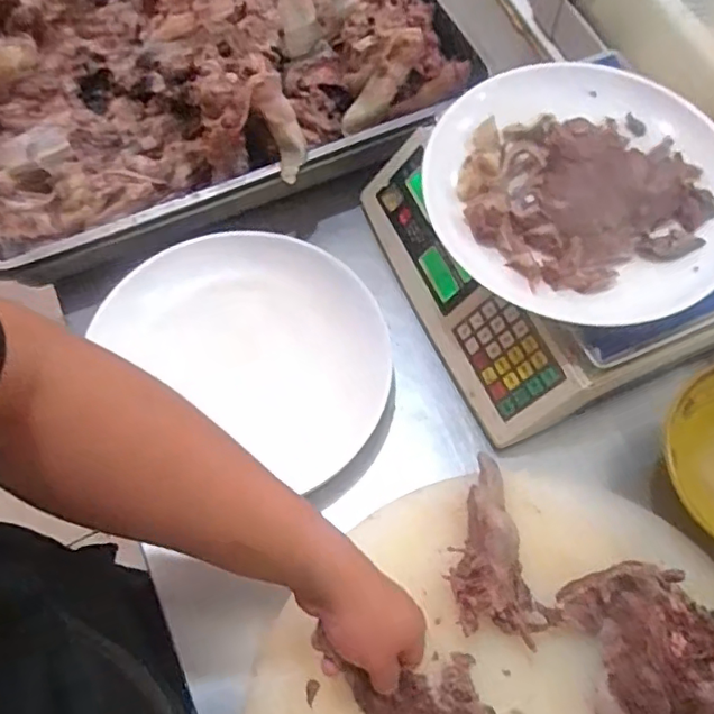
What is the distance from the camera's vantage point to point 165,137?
739 mm

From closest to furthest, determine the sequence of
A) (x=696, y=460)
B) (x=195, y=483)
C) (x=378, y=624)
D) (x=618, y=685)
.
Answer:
(x=195, y=483) < (x=378, y=624) < (x=618, y=685) < (x=696, y=460)

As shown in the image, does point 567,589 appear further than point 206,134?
No

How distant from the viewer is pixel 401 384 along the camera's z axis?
0.669 meters

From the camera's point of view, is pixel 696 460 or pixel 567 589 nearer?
pixel 567 589

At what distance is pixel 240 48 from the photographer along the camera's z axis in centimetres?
72.5

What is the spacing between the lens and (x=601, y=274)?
0.580 metres

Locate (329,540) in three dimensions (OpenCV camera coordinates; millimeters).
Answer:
(-17, 119, 410)

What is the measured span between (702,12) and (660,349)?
0.477 metres

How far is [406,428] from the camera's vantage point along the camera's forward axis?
2.115ft

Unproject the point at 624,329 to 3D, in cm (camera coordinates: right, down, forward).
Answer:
(23.2, -2.3, 55.6)

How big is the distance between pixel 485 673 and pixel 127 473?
335mm

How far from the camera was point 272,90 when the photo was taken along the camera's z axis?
67.4 centimetres

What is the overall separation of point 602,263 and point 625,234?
38 mm

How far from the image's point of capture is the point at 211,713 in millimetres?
545

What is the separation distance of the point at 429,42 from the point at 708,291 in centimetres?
42.3

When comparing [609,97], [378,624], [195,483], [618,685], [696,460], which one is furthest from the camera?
[609,97]

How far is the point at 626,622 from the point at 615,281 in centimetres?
29.1

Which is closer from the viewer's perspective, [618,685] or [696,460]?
[618,685]

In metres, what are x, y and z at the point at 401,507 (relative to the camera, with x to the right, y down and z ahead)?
(0.042, 0.141, 0.592)

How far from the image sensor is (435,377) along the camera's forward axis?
2.234 feet

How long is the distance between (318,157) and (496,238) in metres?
0.230

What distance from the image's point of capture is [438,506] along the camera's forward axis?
58.4 cm
